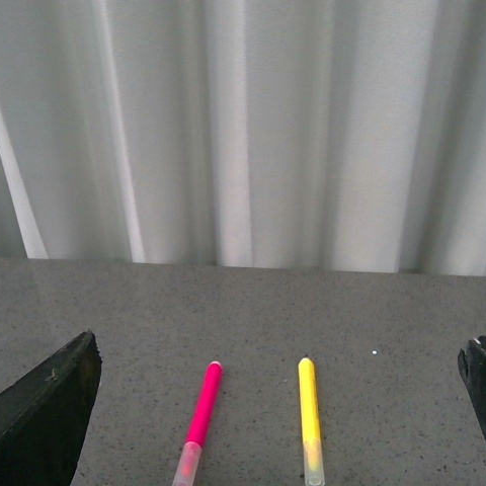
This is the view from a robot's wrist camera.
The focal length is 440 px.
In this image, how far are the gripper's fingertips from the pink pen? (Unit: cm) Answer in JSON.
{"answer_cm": 30.0}
